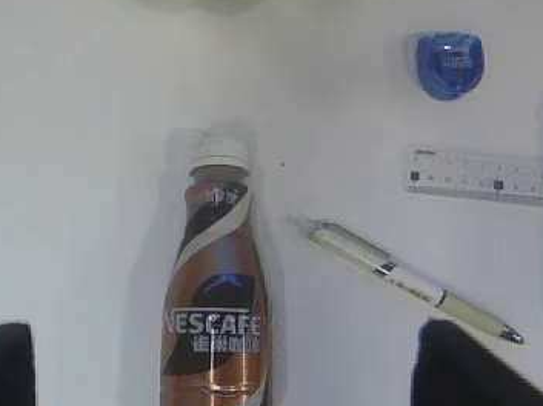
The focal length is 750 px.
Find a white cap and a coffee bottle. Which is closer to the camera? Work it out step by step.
White cap: pixel (219, 148), depth ~ 41.3 cm
Coffee bottle: pixel (216, 405), depth ~ 36.4 cm
Depths: 36.4 < 41.3
Answer: coffee bottle
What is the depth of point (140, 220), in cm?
43.6
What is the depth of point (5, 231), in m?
0.43
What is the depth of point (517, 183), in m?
0.46
